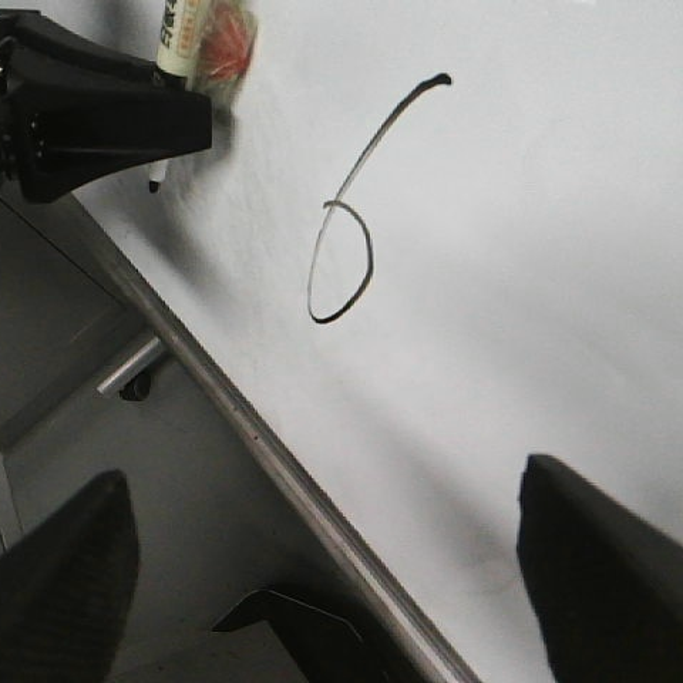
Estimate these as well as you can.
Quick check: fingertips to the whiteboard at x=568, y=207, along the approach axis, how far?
8.2 centimeters
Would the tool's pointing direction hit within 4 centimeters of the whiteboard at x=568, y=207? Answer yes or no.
no
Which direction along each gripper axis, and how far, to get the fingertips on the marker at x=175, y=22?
left: 5.4 centimeters / up: 8.5 centimeters / forward: 18.6 centimeters
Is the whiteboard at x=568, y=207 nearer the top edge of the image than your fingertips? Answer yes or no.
yes
